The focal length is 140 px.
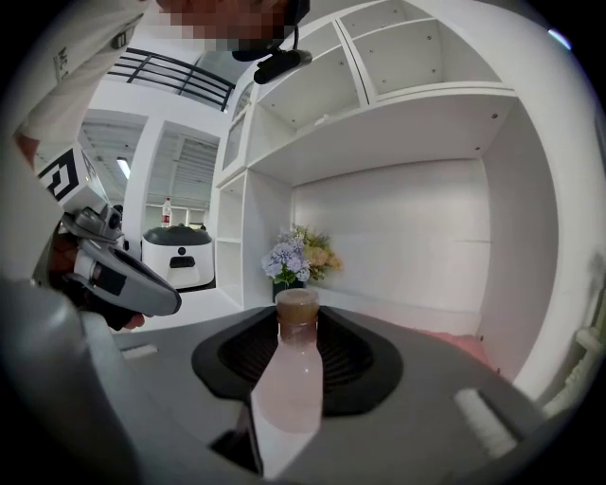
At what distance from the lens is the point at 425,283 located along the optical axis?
0.363 metres

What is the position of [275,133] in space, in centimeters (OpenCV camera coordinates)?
(-12.7, -51.9, 59.5)

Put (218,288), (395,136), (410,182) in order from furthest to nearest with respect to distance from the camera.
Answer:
1. (218,288)
2. (410,182)
3. (395,136)

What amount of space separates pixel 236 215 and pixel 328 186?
0.541 m

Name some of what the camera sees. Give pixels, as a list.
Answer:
- bottle (295, 379)

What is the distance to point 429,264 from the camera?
1.178 feet

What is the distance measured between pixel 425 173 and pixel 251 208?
63.0cm

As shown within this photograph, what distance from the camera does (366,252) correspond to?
49.1 centimetres

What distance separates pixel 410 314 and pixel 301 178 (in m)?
0.662

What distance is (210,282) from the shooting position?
3.635ft

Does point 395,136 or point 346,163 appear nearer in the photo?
point 395,136

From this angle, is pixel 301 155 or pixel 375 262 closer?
pixel 301 155

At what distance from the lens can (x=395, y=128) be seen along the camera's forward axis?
246mm

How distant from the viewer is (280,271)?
443mm

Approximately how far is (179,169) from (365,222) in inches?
151.35

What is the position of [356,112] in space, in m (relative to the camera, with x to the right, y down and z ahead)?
(0.116, -0.267, 0.229)

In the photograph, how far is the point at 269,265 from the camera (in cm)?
46.4

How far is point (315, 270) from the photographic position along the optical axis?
0.541 metres
